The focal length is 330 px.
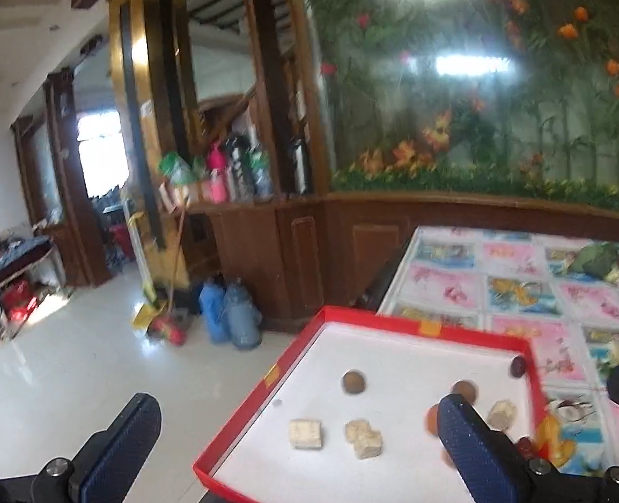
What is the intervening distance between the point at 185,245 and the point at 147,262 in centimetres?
39.7

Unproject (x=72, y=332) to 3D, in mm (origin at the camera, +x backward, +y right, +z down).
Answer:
(-2165, -1960, 600)

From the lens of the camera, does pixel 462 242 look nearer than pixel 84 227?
Yes

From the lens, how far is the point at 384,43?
131.3cm

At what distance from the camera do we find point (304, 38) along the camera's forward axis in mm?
1397

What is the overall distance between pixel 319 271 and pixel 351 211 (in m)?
0.37

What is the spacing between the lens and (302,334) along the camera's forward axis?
1.195ft

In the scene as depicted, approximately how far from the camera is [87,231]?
9.950ft

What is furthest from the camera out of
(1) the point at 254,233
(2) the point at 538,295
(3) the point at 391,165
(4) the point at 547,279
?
(1) the point at 254,233

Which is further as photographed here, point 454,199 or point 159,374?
point 159,374

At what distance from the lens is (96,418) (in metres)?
1.25

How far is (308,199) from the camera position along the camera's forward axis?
64.52 inches

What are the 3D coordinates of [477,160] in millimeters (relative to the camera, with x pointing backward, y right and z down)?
(-1345, 765, -442)

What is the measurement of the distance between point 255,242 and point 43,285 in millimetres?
3265

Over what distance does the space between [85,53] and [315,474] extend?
3.55 meters

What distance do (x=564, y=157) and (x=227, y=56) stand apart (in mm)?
4428

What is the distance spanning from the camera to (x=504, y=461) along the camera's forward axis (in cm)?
5.9

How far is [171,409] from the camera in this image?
4.335ft

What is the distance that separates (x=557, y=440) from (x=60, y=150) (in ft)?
12.90

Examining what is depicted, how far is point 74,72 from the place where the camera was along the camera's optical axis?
7.995ft

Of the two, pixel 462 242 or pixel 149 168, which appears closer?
pixel 462 242

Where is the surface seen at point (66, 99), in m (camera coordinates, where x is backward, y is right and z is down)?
(-2.587, -2.554, -1.770)

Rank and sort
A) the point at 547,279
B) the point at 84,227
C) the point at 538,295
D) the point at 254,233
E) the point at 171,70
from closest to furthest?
1. the point at 538,295
2. the point at 547,279
3. the point at 254,233
4. the point at 171,70
5. the point at 84,227
